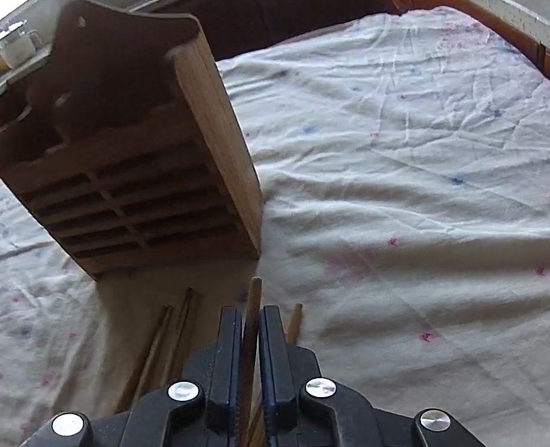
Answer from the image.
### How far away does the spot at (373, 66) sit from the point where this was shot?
35.9 cm

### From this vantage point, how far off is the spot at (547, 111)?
24.3 cm

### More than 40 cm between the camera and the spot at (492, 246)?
no

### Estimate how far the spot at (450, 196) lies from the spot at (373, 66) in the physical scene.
20.4 cm

